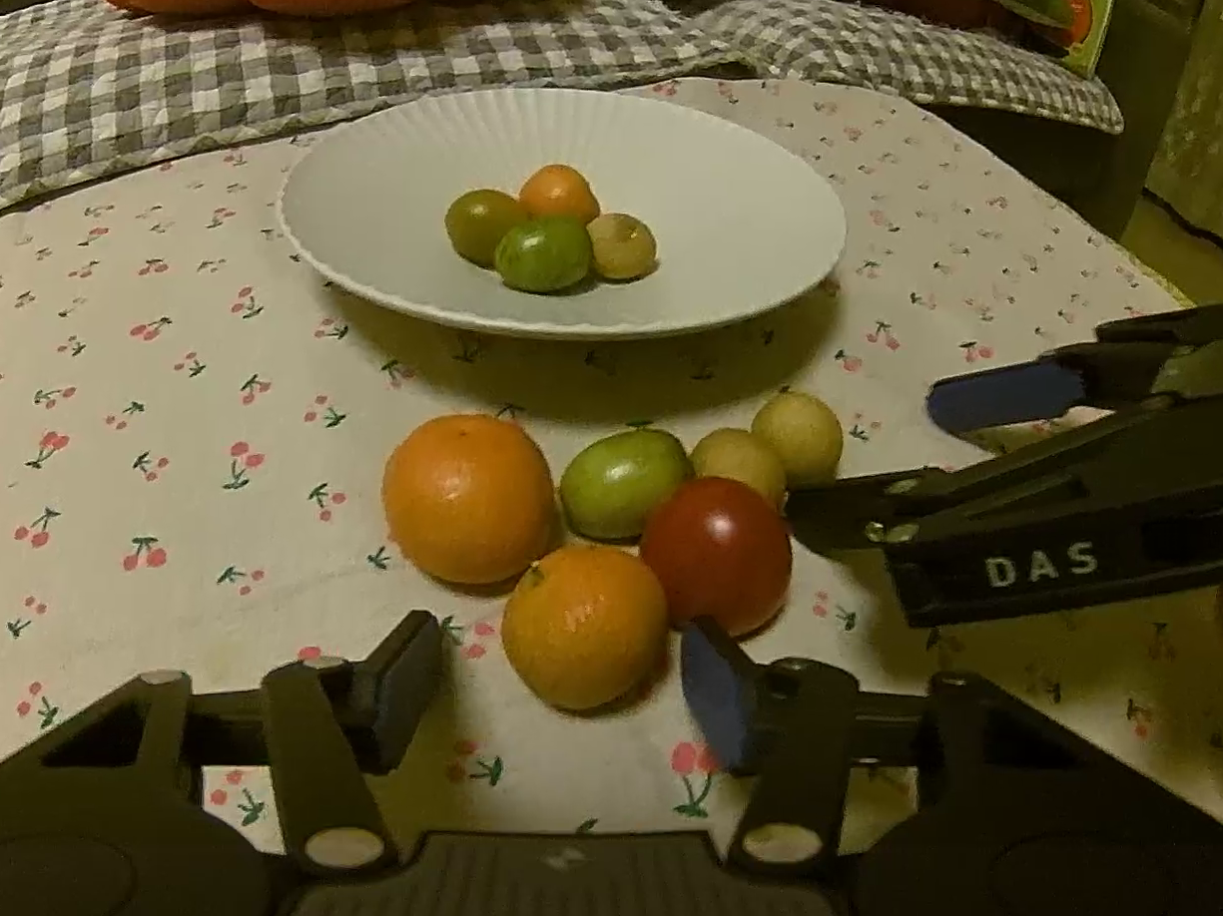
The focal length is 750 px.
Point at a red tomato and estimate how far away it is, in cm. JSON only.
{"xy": [719, 551], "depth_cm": 16.0}
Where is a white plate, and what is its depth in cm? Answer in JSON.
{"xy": [747, 227], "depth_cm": 27.9}
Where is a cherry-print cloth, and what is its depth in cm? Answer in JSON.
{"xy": [81, 443], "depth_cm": 20.8}
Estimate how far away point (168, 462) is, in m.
0.206
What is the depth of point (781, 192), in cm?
28.3
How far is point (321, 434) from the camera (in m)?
0.214
